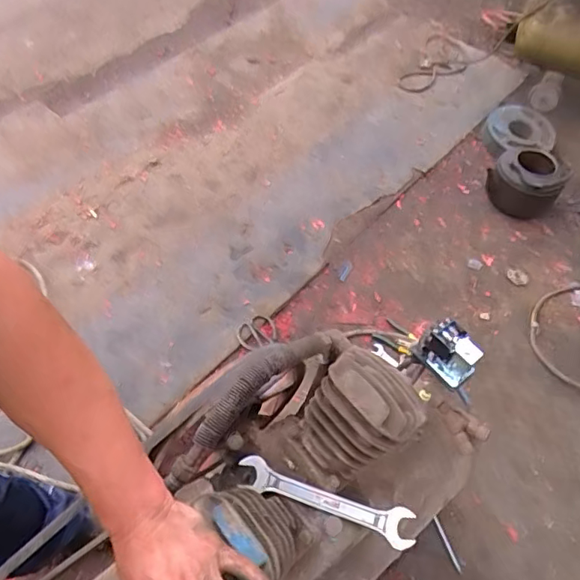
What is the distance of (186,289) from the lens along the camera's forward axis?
1.52 metres

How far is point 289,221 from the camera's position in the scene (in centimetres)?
169.7

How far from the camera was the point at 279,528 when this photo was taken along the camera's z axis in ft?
1.83

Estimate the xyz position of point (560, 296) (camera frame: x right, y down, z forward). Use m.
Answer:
(0.807, 0.019, 1.580)

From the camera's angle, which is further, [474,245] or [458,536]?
[474,245]

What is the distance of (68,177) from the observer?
176.3 centimetres

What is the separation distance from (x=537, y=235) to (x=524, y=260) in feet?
0.42

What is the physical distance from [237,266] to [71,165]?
28.52 inches

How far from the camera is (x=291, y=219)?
1.70 m

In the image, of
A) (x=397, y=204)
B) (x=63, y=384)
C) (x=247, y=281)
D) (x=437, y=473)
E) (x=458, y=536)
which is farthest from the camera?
(x=397, y=204)

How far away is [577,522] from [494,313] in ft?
1.86

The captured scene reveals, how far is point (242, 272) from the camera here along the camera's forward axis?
61.01 inches

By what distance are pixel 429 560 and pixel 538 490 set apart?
0.33 m

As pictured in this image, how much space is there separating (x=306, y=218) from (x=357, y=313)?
1.218 feet

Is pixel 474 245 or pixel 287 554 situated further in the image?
pixel 474 245

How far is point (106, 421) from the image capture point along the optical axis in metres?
0.45

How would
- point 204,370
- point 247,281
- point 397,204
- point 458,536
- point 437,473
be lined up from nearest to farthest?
point 437,473
point 458,536
point 204,370
point 247,281
point 397,204

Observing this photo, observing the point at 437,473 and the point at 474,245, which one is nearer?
the point at 437,473

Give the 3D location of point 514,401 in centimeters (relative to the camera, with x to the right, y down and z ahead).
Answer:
(58.5, 29.0, 138.0)

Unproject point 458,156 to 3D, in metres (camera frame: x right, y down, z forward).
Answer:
(0.584, -0.462, 1.838)

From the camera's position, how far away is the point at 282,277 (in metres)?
1.51

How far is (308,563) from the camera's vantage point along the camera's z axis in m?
0.61

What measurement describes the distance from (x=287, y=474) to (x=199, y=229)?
1127 mm
